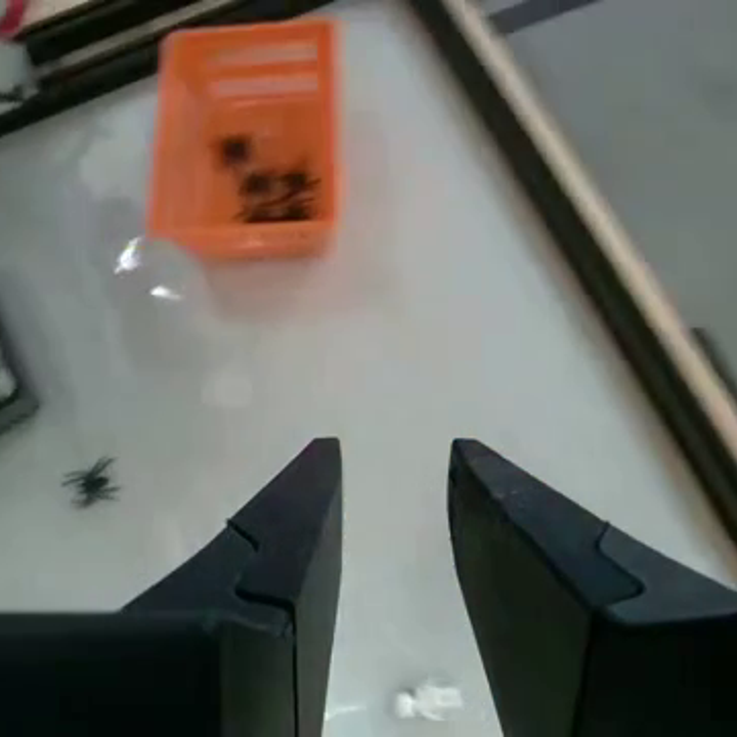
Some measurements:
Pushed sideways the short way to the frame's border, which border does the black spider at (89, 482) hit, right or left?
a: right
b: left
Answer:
b: left
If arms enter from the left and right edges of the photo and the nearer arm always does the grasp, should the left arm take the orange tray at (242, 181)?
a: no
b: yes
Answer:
b: yes
